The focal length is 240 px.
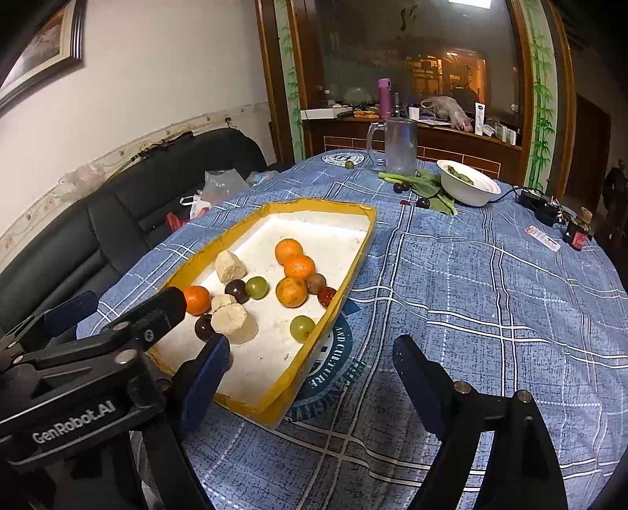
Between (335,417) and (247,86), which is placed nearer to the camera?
(335,417)

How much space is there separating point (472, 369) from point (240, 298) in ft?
0.811

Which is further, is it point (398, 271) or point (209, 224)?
point (209, 224)

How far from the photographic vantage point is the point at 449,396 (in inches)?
2.56

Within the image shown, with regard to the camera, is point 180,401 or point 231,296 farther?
point 231,296

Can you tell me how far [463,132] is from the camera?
2.624 ft

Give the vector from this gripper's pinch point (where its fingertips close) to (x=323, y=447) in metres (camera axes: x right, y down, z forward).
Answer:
(0.008, 0.089, 0.008)

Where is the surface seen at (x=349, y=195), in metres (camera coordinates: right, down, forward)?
(0.076, -0.147, 0.451)

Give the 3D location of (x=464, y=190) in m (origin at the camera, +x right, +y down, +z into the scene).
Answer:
(0.291, -0.153, 0.369)

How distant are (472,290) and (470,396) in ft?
0.725

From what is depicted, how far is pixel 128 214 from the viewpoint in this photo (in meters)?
0.777

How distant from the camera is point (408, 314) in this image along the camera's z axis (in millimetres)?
212

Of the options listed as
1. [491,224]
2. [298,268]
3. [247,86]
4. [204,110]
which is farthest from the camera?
[247,86]

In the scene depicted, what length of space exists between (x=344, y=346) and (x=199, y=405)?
0.500 feet

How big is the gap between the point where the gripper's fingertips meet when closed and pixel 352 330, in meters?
0.106

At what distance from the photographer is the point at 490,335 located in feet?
0.625

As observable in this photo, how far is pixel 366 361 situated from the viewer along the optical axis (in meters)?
0.195

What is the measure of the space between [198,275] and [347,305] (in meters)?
0.190

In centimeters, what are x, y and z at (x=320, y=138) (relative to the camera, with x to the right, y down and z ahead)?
(6.0, -78.1, 126.7)

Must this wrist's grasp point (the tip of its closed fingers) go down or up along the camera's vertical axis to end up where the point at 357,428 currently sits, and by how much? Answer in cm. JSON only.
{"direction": "down", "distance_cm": 7.5}

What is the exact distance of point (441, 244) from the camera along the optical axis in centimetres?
29.7

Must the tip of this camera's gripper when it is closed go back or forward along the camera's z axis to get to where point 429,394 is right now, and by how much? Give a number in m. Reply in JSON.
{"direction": "back", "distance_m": 0.058}

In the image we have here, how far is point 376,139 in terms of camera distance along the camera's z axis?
107.6 centimetres

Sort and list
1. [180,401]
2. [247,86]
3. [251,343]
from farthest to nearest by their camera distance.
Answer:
[247,86]
[251,343]
[180,401]

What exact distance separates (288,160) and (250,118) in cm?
43.4

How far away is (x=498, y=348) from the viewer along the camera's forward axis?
0.176 meters

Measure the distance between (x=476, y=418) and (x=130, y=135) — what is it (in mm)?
1464
